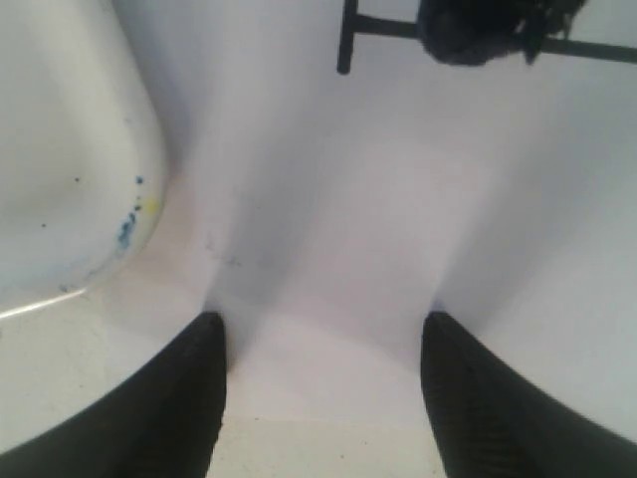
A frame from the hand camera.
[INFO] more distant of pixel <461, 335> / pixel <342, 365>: Pixel <342, 365>
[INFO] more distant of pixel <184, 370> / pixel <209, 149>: Pixel <209, 149>
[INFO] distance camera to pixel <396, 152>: 10.9 cm
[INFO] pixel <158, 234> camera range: 11.6 cm
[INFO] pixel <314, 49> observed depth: 10.3 cm
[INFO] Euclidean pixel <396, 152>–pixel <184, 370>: 6.3 cm
